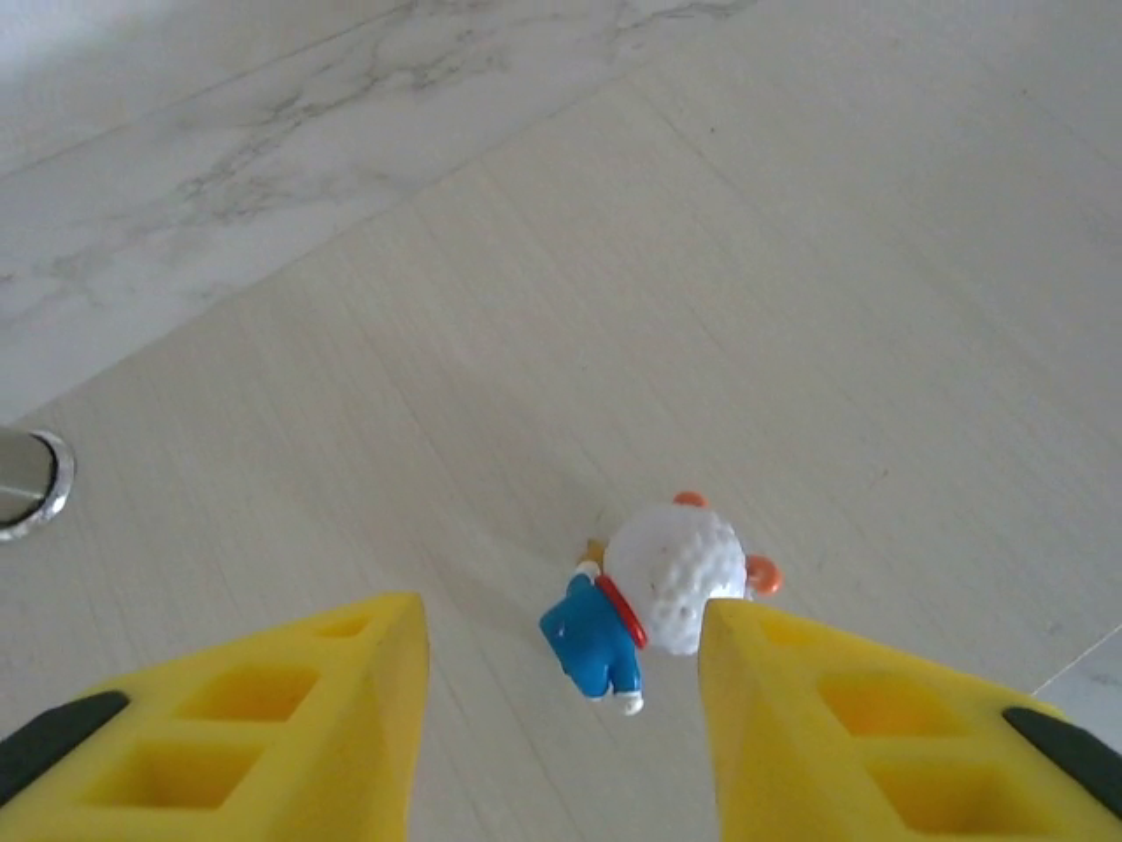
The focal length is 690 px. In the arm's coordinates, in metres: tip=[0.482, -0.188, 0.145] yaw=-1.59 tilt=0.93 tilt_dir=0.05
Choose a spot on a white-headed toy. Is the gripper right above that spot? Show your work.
White-headed toy: pixel (675, 556)
Spot straight below the gripper: (583, 654)
Gap right in the image ~ 0.018 m
Gap up in the image ~ 0.016 m
Image right, in the arm's axes = (cos(yaw), sin(yaw)) = (cos(-1.59), sin(-1.59)) = (-0.019, -1.000)
Image up, in the arm's axes = (-sin(yaw), cos(yaw)) = (1.000, -0.019)
Move = gap right * image right + gap up * image up = 0.018 * (-0.019, -1.000) + 0.016 * (1.000, -0.019) = (0.016, -0.018) m
Goal = tip + move = (0.482, -0.188) + (0.016, -0.018) = (0.498, -0.206) m
Distance to move = sqrt(0.016**2 + (-0.018)**2) = 0.024 m
Lined up (within 0.02 m)? 0.024 >= 0.02, so no
